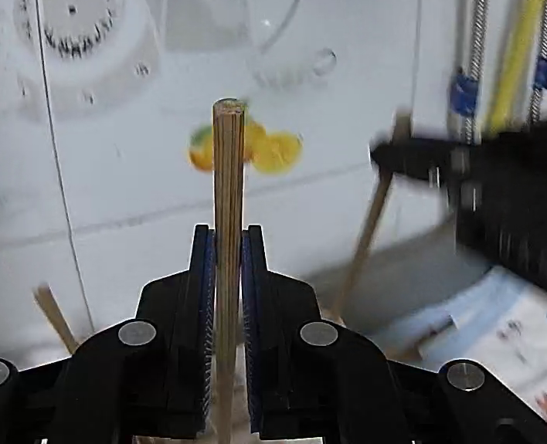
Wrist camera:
How far away from the viewer does the point at (517, 293) sit? -> 605 millimeters
Work out how far the upright chopstick at (230, 176) is from the camera's viewpoint. -> 111 millimeters
What depth does the camera see the point at (86, 269) at? -> 359 millimeters
What's the camera depth reading for the point at (168, 86)? -> 320 millimeters
What's the range from the camera to the point at (45, 167)? -> 304 millimeters
